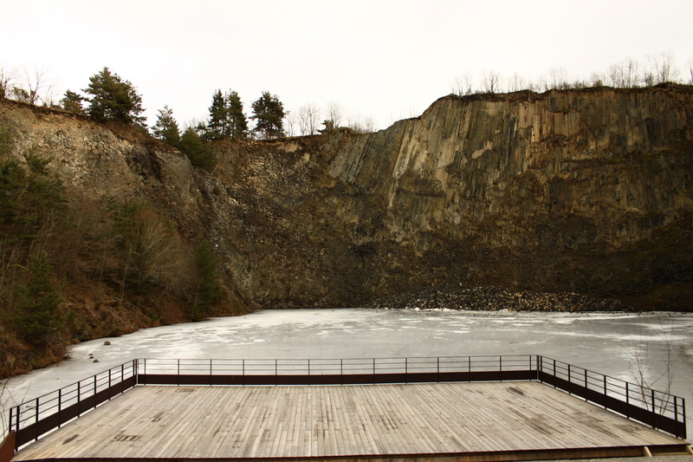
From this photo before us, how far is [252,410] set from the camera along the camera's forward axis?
10.8m

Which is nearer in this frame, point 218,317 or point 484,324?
point 484,324

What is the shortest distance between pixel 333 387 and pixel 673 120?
144 feet

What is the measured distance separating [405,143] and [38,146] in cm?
3318

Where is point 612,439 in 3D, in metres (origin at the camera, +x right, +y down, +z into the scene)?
(5.28, 4.15, 8.79)

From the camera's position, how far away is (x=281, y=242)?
1832 inches

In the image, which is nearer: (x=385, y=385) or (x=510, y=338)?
(x=385, y=385)

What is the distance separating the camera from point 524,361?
51.7ft

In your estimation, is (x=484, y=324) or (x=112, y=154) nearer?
(x=484, y=324)

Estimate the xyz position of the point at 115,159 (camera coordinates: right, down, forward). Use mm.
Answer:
(-19610, -6034, 37531)

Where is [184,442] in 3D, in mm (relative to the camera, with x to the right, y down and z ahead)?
(-3219, 4212, 8805)

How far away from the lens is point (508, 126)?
45.1 m

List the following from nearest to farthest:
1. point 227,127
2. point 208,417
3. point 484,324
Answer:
1. point 208,417
2. point 484,324
3. point 227,127

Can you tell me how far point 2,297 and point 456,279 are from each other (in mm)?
35497

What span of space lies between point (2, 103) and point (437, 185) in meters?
38.2

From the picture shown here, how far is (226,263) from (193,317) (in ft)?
32.6

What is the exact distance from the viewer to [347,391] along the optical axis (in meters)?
12.3

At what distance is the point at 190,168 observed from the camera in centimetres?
4256

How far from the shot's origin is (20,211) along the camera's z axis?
76.3 ft

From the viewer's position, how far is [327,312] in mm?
40000

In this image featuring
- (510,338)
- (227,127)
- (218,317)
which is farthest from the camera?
(227,127)

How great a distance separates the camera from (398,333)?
24.2 metres

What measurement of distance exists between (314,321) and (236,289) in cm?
1251
